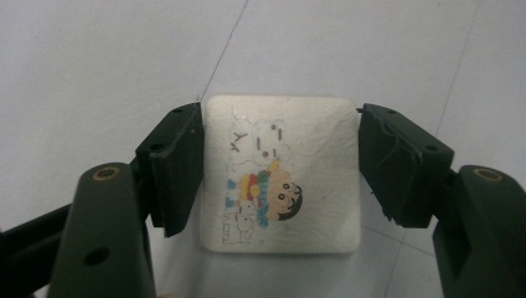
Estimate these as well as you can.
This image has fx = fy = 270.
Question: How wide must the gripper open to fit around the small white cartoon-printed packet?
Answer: about 2.0 in

